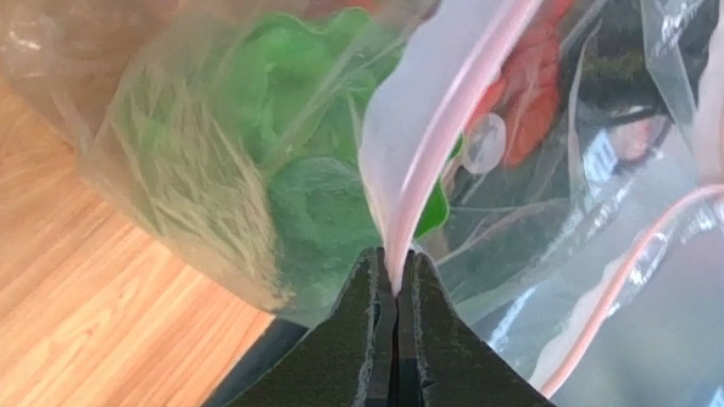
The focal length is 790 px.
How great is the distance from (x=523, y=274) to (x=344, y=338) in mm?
86

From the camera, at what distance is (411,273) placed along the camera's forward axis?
5.08 inches

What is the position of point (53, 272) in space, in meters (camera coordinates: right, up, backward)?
(-0.149, -0.033, -0.390)

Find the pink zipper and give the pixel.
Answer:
(467,45)

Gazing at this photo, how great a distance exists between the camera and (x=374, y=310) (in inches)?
4.41

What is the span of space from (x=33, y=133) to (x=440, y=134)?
30.3cm

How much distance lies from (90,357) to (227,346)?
0.256 ft

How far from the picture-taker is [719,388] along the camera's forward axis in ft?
2.77

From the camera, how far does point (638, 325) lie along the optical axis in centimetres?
72.8

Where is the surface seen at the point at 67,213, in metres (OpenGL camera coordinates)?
(-0.142, -0.005, -0.391)

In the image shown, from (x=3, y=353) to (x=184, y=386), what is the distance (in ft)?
0.33

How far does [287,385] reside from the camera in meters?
0.09

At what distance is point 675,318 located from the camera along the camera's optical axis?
769mm

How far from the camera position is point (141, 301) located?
1.381 feet

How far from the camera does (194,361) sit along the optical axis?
0.45 meters
